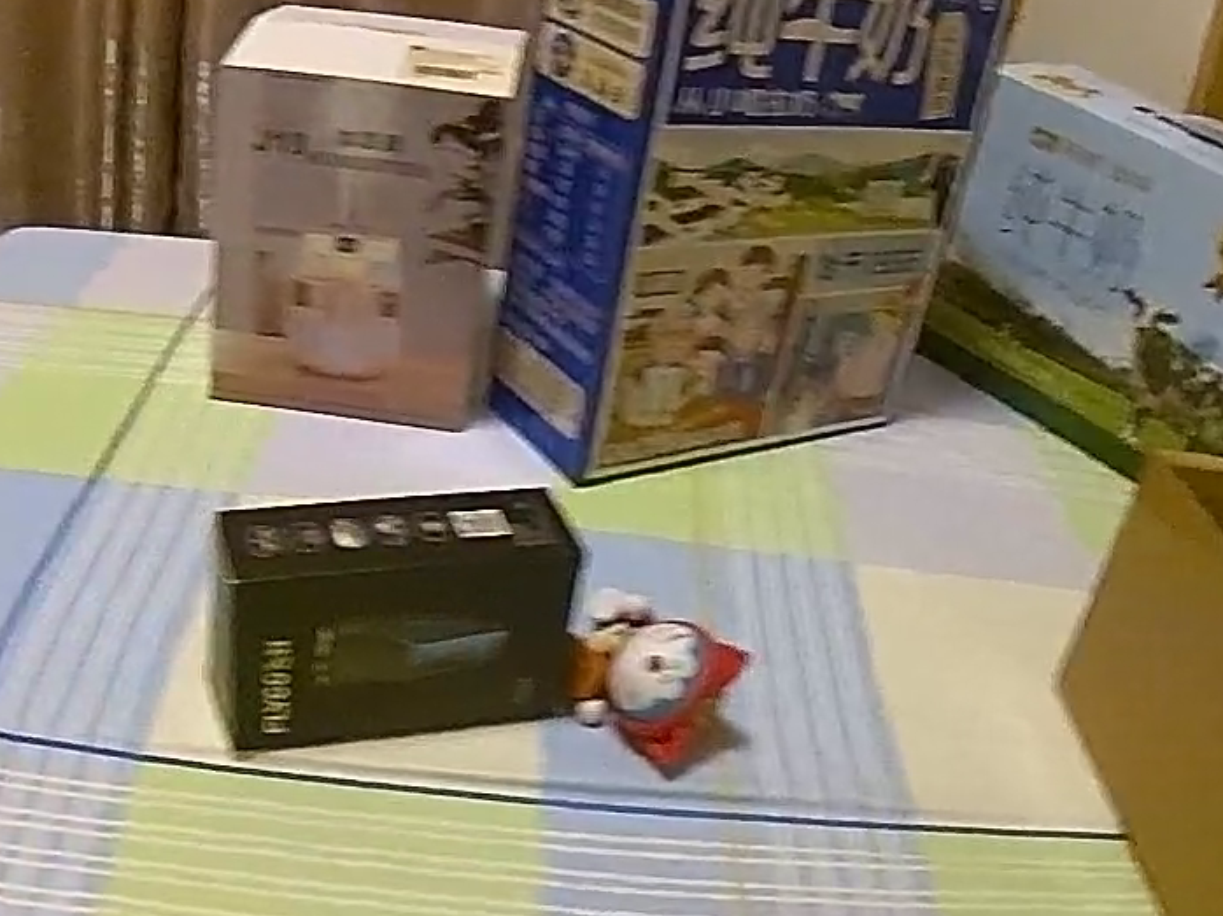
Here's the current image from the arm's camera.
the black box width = 88 millimeters
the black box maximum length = 127 millimeters
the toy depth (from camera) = 478 millimeters
